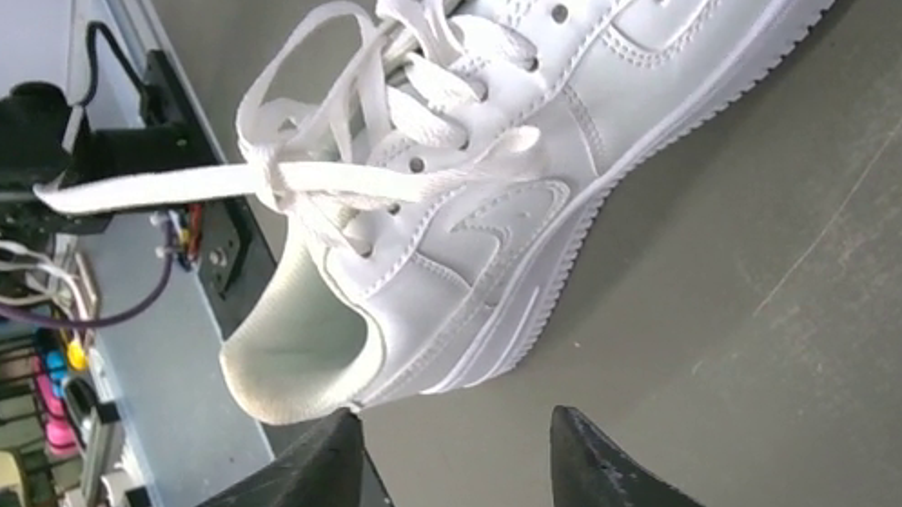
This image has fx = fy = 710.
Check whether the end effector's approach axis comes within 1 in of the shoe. No.
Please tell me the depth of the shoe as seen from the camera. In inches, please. 6.5 in.
